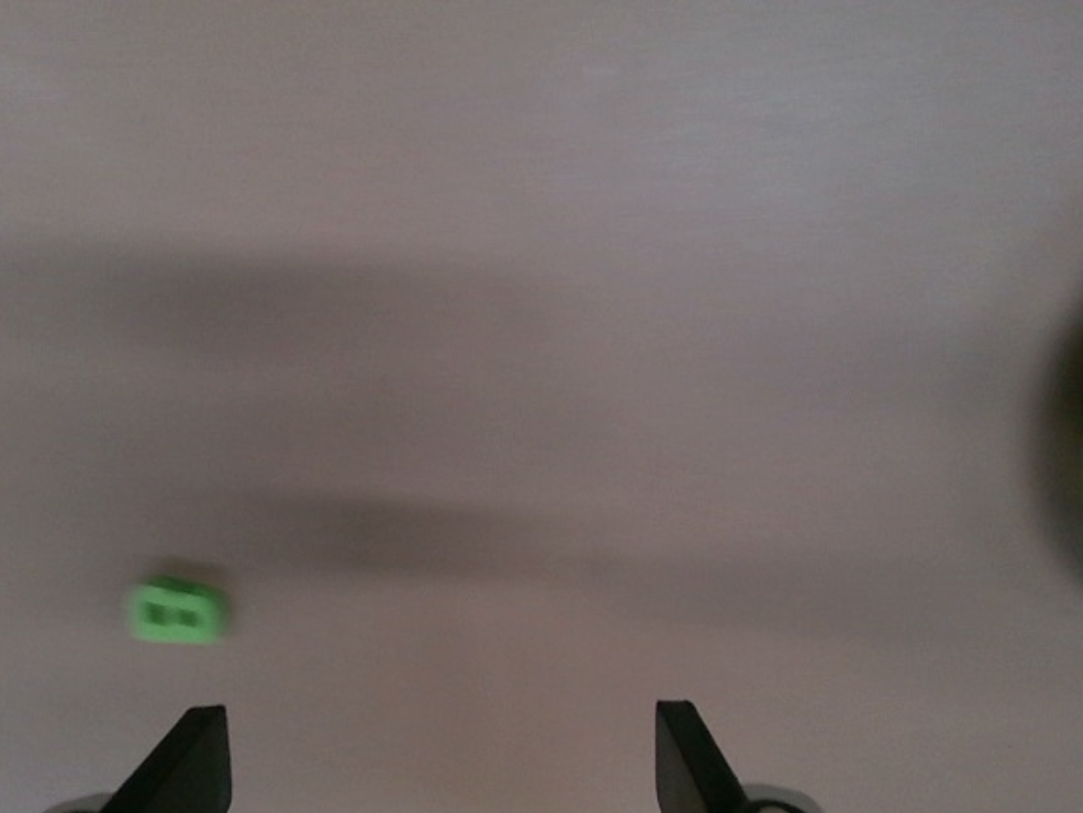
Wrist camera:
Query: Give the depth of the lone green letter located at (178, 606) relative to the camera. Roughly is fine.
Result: 28 cm.
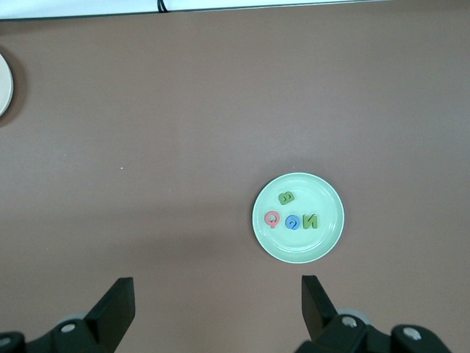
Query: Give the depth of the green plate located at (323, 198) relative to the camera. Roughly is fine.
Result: 63 cm.
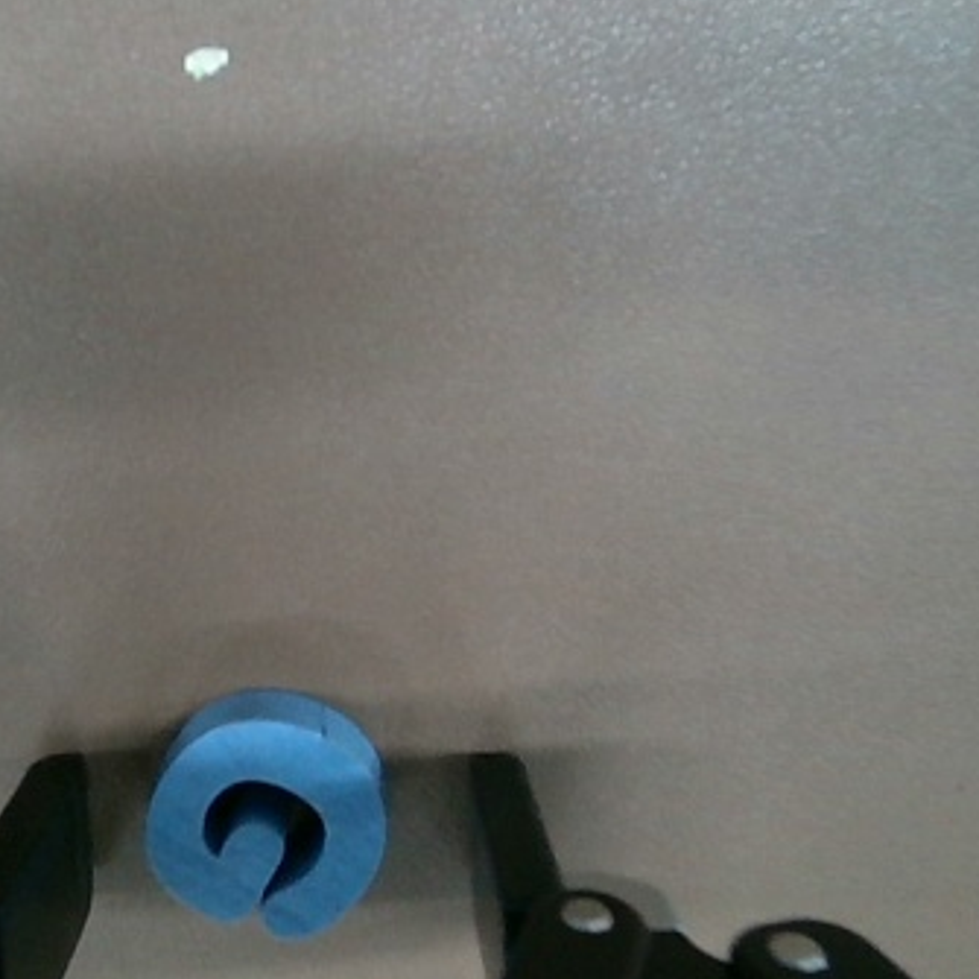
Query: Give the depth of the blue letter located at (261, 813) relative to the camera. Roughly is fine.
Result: 15 cm.
